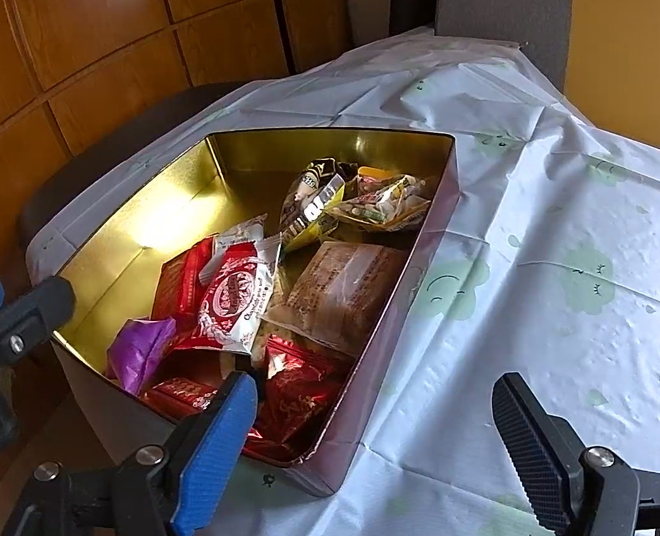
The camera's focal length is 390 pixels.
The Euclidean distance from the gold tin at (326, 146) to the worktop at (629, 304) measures 0.289 meters.
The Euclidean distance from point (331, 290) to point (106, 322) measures 0.215 meters.
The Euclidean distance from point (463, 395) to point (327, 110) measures 0.414 meters.
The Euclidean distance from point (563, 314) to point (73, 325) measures 0.384 meters.
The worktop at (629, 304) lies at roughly 0.200 meters from the camera.
